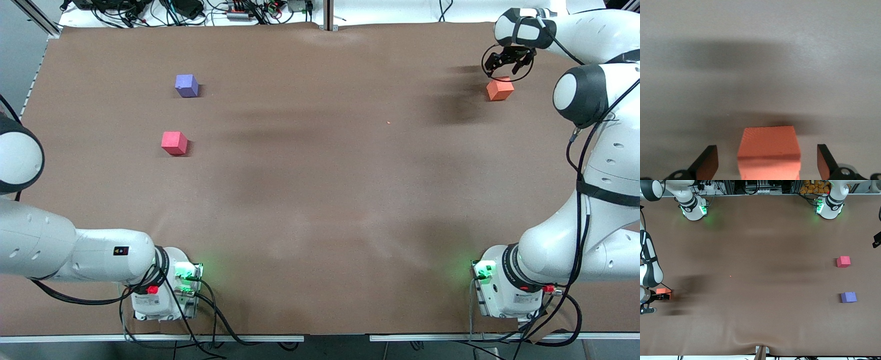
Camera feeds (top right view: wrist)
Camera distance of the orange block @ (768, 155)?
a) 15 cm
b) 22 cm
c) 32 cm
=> a
